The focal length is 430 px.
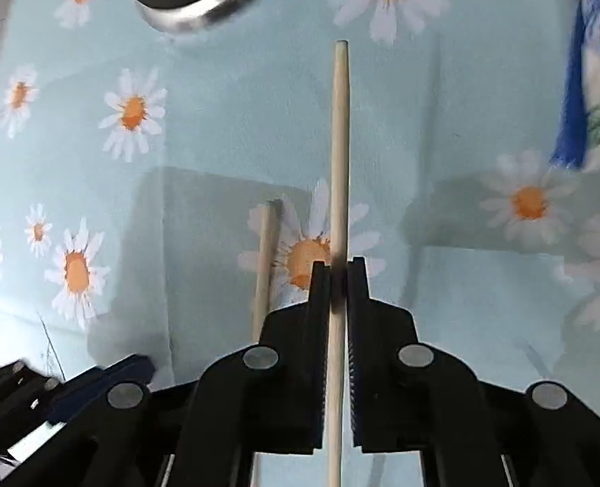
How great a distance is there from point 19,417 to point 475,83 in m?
0.251

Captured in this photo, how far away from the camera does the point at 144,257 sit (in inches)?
8.69

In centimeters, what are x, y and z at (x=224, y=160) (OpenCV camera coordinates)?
(-3.6, -3.8, 20.0)

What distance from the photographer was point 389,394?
0.078m

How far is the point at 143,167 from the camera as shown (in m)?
0.221

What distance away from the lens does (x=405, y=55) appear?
0.164 metres

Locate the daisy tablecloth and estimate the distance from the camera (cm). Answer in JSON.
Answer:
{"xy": [213, 151], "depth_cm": 20.2}

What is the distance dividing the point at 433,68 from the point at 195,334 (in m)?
0.165

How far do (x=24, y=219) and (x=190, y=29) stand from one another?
18.9 centimetres

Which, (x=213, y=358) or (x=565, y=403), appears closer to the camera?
(x=565, y=403)

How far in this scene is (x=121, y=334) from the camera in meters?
0.230

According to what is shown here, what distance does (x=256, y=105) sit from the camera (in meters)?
0.192

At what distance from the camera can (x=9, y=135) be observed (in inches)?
11.28

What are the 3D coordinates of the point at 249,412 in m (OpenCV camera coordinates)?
(-0.010, 0.031, 0.075)

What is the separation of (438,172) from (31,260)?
0.274 m

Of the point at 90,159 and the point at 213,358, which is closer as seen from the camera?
the point at 213,358

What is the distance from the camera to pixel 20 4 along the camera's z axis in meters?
0.298

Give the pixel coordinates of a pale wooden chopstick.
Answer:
[337,138]

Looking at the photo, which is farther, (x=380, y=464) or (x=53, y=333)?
(x=53, y=333)
